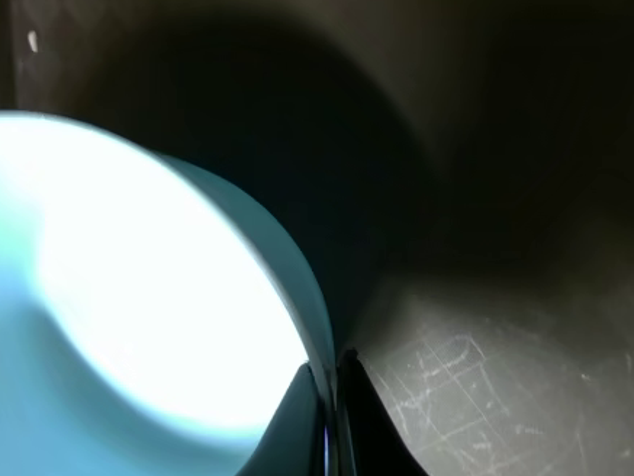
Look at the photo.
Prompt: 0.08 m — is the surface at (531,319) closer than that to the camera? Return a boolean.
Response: false

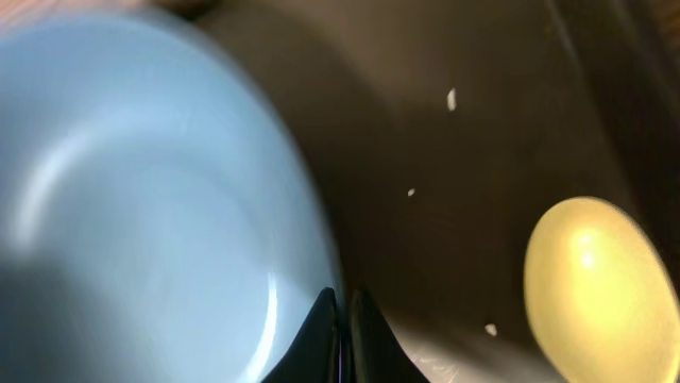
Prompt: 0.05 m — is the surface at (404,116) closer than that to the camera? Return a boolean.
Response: false

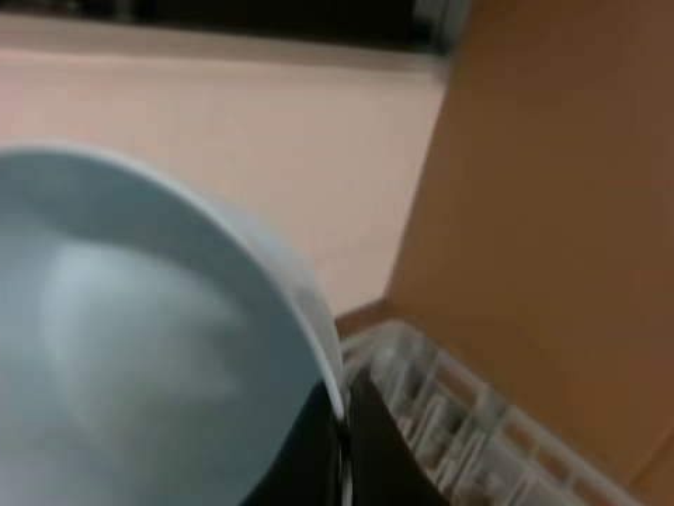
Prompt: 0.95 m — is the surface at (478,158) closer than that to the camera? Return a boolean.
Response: true

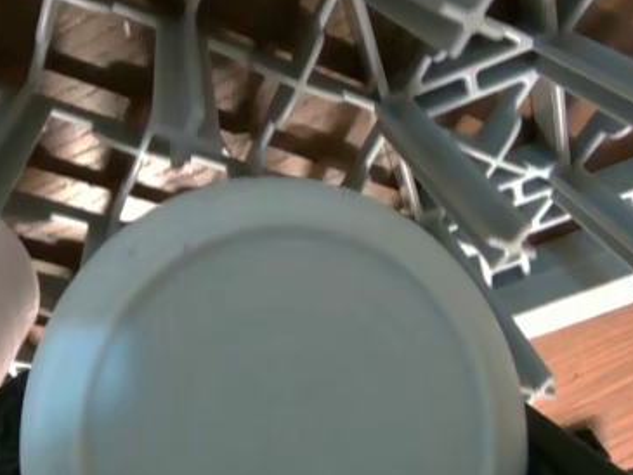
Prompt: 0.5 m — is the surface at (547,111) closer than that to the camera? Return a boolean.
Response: true

